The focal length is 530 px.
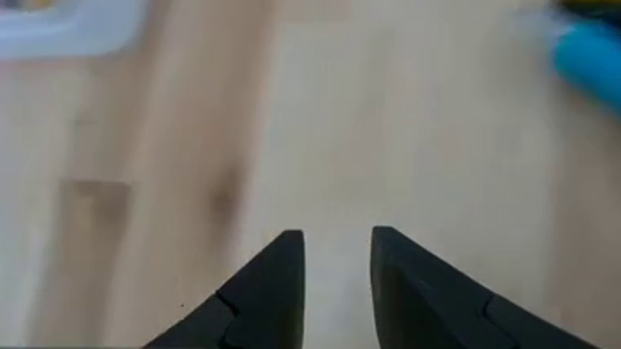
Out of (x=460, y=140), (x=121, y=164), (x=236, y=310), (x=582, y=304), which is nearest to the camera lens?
(x=236, y=310)

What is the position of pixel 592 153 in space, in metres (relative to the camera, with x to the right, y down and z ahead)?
(0.070, -0.005, 0.132)

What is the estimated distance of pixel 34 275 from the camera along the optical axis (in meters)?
0.19

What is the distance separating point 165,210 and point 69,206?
44 millimetres

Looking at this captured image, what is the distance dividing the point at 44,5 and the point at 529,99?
196 millimetres

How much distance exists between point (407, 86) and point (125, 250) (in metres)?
0.11

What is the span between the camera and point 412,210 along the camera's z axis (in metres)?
0.14

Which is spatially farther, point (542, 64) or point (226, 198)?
point (226, 198)

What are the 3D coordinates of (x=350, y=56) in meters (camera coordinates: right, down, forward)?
(0.012, -0.037, 0.164)

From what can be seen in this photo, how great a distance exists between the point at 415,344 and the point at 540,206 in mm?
70

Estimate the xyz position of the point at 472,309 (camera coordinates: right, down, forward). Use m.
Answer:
(0.022, 0.018, 0.071)

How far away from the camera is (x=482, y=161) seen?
5.57 inches

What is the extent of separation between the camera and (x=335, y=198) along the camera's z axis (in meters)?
0.15

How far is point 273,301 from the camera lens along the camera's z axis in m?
0.07

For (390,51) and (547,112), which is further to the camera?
(390,51)

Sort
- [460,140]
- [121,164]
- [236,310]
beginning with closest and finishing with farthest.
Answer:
[236,310], [460,140], [121,164]

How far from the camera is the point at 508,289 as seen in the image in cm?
13.1

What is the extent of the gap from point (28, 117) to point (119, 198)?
0.07 meters

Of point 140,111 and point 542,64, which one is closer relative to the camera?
point 542,64

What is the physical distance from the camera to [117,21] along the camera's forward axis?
0.19 meters

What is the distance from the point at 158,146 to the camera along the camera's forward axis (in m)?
0.18

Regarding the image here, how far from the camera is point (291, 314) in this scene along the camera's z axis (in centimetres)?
7.7

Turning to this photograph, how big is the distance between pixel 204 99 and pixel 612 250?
129mm
